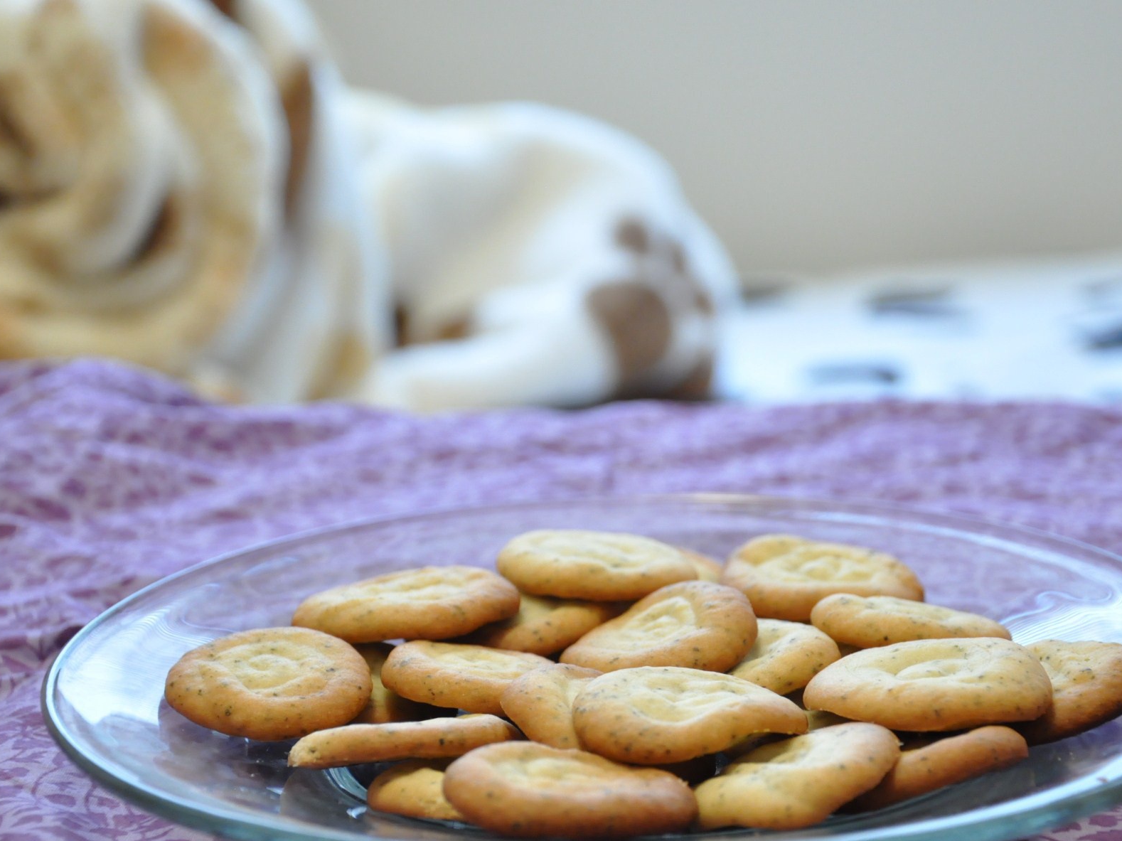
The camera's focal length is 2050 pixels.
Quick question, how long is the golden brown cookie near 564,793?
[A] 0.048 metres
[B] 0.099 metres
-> [A] 0.048 metres
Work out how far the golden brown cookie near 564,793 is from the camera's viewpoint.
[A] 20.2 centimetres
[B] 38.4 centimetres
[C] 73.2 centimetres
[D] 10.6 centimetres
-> [B] 38.4 centimetres
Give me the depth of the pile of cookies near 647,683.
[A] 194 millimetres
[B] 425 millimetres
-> [B] 425 millimetres
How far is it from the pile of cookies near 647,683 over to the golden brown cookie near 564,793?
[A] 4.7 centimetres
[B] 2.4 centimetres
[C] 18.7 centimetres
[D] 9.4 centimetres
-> [A] 4.7 centimetres
